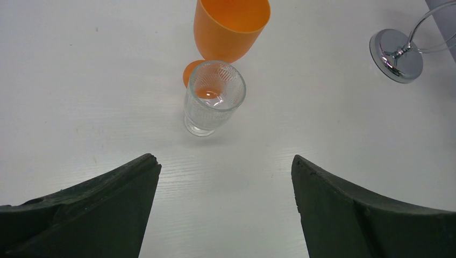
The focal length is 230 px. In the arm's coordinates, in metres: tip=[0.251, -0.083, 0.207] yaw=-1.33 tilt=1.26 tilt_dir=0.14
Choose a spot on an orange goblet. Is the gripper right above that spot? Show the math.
Orange goblet: at (230, 20)
Where the gripper would land: (187, 190)
Error right in the image ≈ 0.023 m
Error up in the image ≈ 0.190 m
Image right, in the arm's axes = (cos(yaw), sin(yaw)) = (cos(-1.33), sin(-1.33)) = (0.238, -0.971)
Image up, in the arm's axes = (-sin(yaw), cos(yaw)) = (0.971, 0.238)
Move = error right * image right + error up * image up = 0.023 * (0.238, -0.971) + 0.190 * (0.971, 0.238) = (0.190, 0.023) m
Target = tip + move = (0.251, -0.083) + (0.190, 0.023) = (0.441, -0.060) m
Length of the move = sqrt(0.190^2 + 0.023^2) = 0.191 m
Lined up (within 0.02 m)? 0.191 >= 0.02, so no
